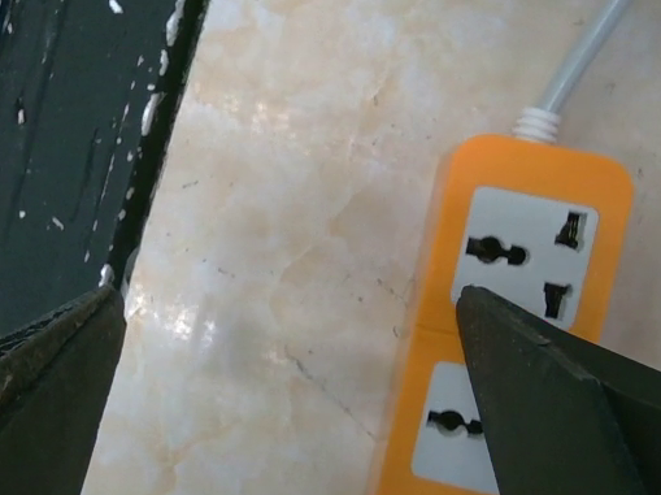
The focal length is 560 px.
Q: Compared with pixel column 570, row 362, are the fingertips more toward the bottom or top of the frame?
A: Top.
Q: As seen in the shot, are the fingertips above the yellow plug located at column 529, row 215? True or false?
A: False.
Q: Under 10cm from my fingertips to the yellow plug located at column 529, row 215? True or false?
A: True.
